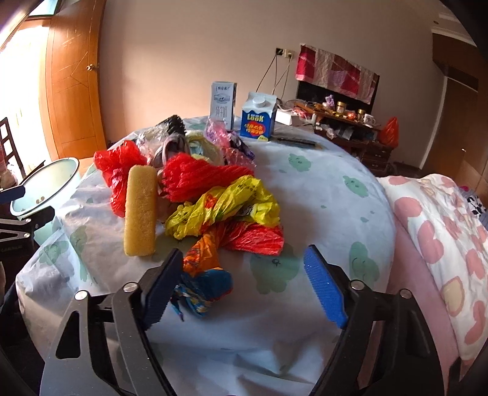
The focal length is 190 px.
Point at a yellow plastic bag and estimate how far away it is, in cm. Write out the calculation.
Position in the image: (246, 198)
Opposite edges: (174, 212), (274, 199)
Size in pixels = √((274 − 174)² + (212 − 199)²) = 101 px
True size ≈ 9.3 cm
Depth = focal length × true size / size in pixels = 190 × 9.3 / 101 = 17.5 cm
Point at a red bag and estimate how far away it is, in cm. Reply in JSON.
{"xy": [389, 136], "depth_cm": 141.8}
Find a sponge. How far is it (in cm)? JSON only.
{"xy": [139, 231], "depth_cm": 14.6}
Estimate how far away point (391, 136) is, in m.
1.396
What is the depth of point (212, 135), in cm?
30.4
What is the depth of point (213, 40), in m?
1.196
